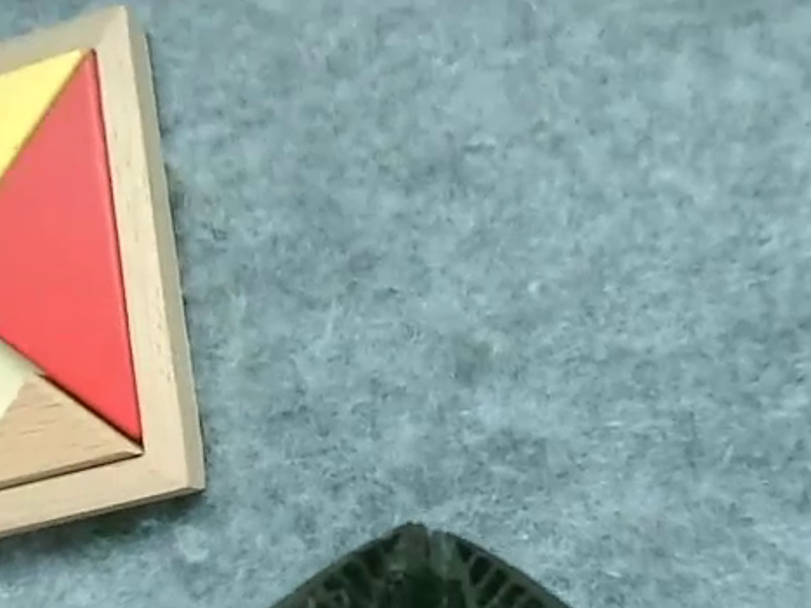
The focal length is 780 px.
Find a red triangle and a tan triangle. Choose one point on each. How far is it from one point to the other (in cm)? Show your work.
Red triangle: at (35, 270), depth ~ 18.1 cm
Tan triangle: at (47, 435), depth ~ 17.5 cm
Gap across the image ~ 3.8 cm
Depth gap = 18.1 - 17.5 = 0.6 cm
Distance = sqrt(gap across the image**2 + depth gap**2) = sqrt(3.8**2 + 0.6**2) = 3.8 cm
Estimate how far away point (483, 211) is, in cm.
17.5
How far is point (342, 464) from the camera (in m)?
0.172
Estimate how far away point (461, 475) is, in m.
0.166
